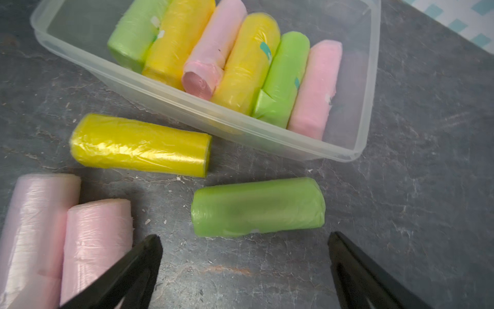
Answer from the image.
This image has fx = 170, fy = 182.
Reading across the image the way English is read, which one comes earlier, the green roll at <258, 207> or the yellow roll at <139, 146>?
Answer:
the yellow roll
If the camera were centred on the green roll at <258, 207> and should pan to centre the yellow roll at <139, 146>, which pan direction would be an error, right or left?
Answer:
right
